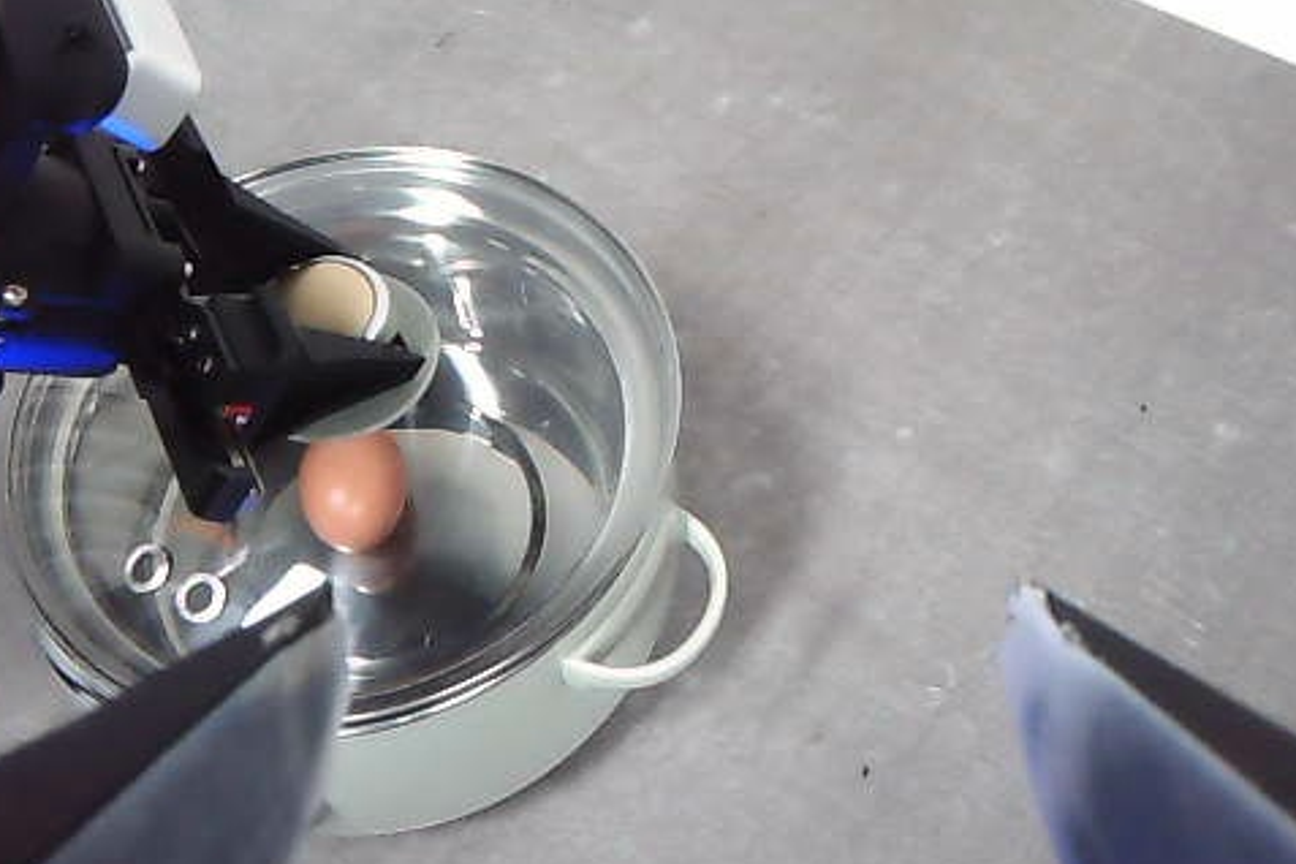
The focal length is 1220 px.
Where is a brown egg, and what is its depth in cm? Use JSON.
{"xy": [351, 487], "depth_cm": 47.9}
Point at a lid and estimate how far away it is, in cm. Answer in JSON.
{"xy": [539, 433], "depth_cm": 55.3}
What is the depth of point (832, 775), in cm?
8.8
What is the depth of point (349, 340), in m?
0.392
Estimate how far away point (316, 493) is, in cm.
48.2
